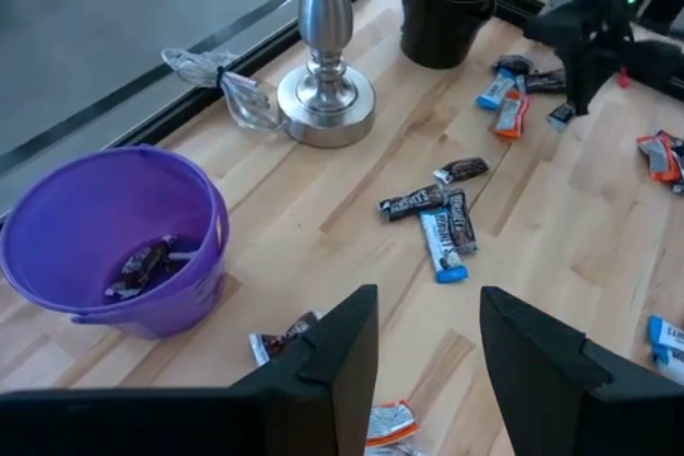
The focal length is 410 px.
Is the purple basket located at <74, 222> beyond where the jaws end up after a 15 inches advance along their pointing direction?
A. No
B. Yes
A
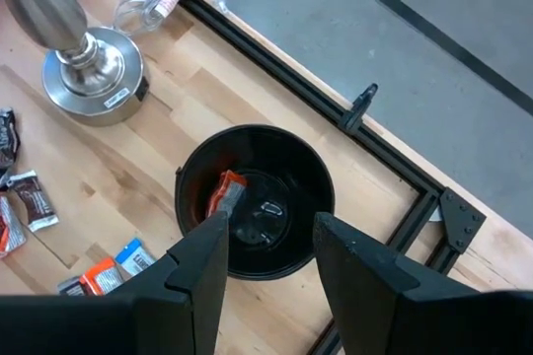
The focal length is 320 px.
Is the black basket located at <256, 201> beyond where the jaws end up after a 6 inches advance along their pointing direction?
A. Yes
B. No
A
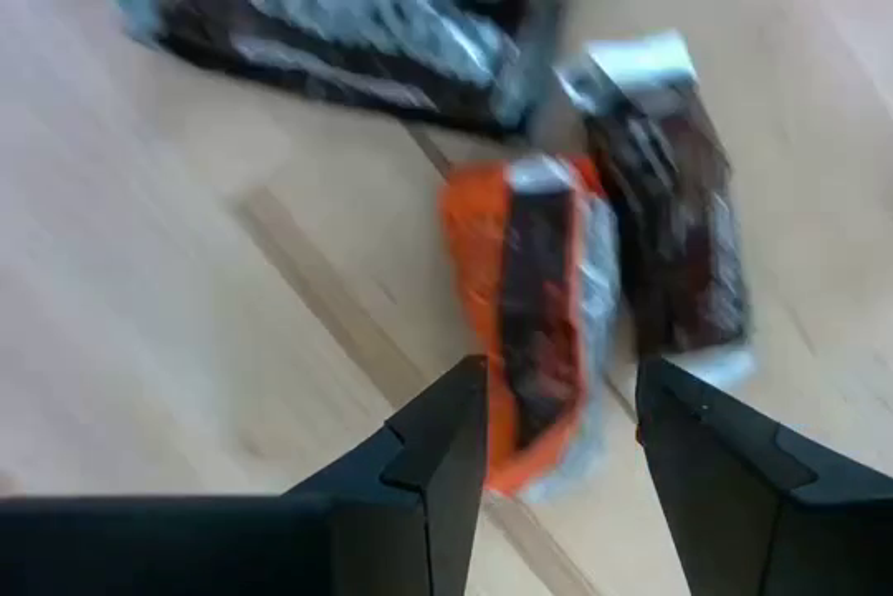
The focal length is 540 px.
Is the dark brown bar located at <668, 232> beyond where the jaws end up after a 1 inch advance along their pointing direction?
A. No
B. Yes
A
